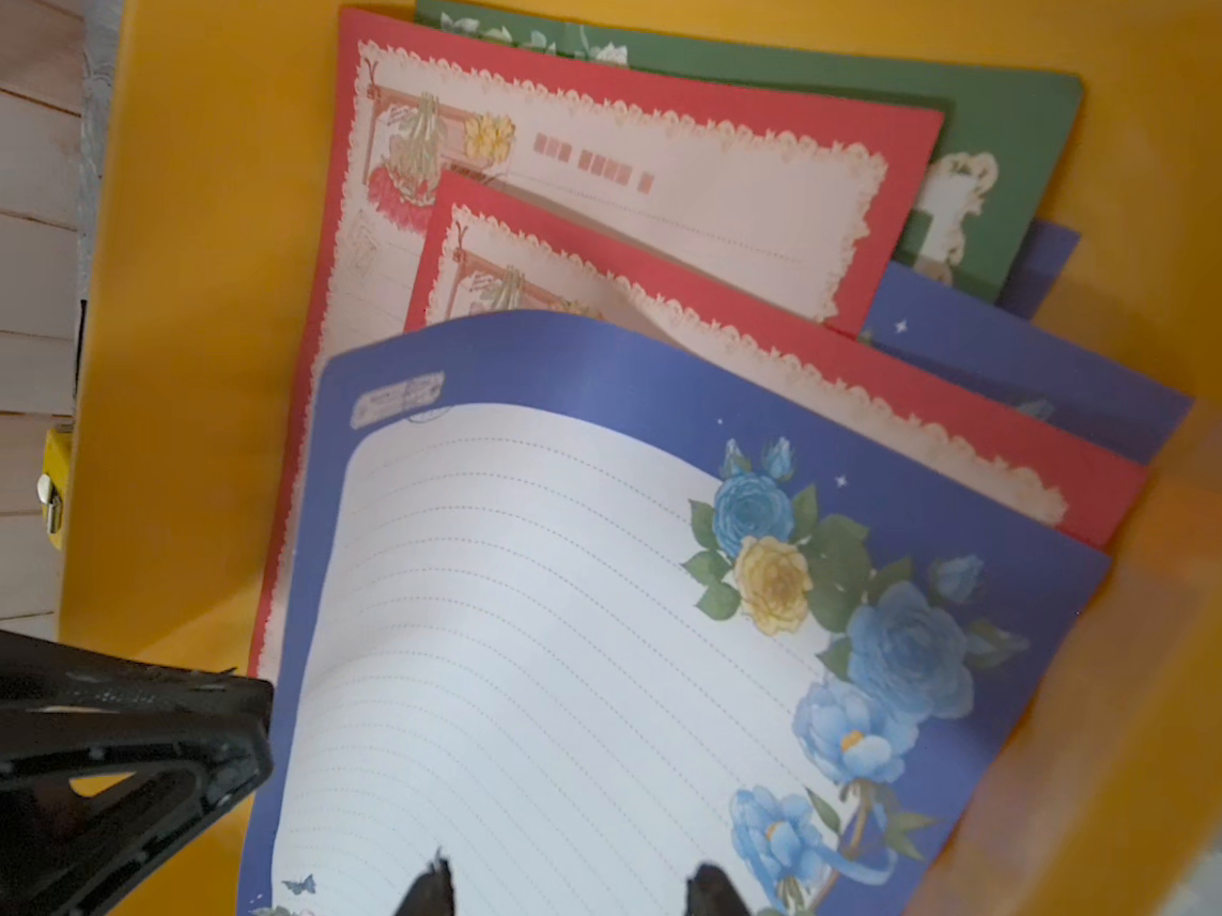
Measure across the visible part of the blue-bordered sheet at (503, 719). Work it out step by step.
Actual span ~ 16.3 cm
Edges: (286, 613), (901, 913)
Span in the image = sqrt((901 - 286)**2 + (913 - 613)**2) = 684 px
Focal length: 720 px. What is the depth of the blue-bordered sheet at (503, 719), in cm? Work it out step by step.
Distance = focal length * actual span / span in the image = 720 * 16.3 / 684 = 17.2 cm
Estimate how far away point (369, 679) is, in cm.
19.5
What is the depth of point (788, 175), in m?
0.133
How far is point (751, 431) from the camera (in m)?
0.142
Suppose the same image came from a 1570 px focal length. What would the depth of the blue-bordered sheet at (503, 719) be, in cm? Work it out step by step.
Distance = focal length * actual span / span in the image = 1570 * 16.3 / 684 = 37.4 cm
